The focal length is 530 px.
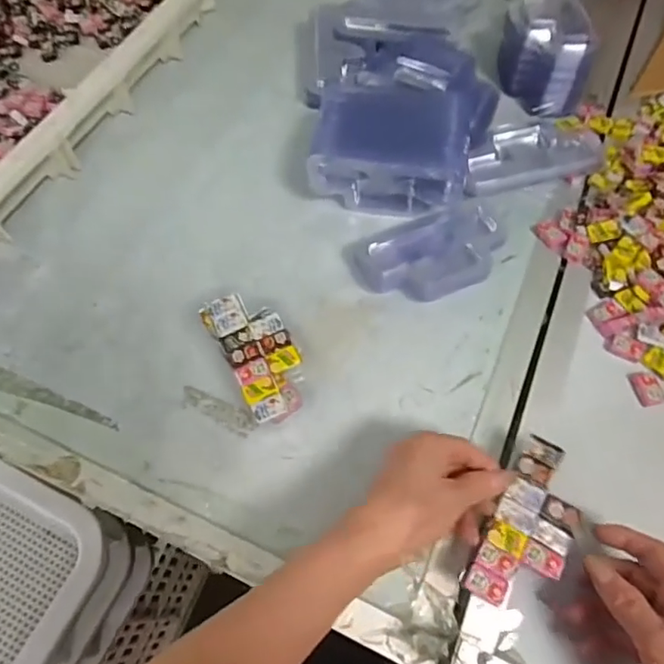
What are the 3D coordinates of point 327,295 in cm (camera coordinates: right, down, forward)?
(-0.4, -3.4, 48.7)

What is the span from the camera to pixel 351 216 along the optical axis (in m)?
0.53

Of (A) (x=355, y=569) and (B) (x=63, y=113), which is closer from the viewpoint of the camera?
(A) (x=355, y=569)

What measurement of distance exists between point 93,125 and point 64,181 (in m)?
0.08

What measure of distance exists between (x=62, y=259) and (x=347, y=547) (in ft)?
1.32

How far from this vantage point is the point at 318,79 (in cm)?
58.2

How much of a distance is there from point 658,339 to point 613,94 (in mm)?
321

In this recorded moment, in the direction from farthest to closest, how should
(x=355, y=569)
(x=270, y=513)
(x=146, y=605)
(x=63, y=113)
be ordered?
1. (x=146, y=605)
2. (x=63, y=113)
3. (x=270, y=513)
4. (x=355, y=569)

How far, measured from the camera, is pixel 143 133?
1.965ft

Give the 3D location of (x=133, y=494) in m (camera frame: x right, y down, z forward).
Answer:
(-0.151, 0.124, 0.406)

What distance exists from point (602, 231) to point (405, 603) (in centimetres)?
36.4

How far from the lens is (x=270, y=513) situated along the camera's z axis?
40.2 centimetres

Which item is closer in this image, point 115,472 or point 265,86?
point 115,472

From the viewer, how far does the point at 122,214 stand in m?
0.54

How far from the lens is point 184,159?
57.2 cm

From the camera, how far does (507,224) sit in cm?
51.0

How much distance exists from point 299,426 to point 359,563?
0.469 ft

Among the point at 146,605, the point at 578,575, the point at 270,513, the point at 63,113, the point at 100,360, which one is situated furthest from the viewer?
the point at 146,605

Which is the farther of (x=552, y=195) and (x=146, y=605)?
(x=146, y=605)

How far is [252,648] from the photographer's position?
28.4 cm

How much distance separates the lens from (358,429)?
42.5 cm

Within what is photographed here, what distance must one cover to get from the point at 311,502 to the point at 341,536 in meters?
0.09

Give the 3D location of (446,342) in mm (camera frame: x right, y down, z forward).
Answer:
(100, 9, 465)
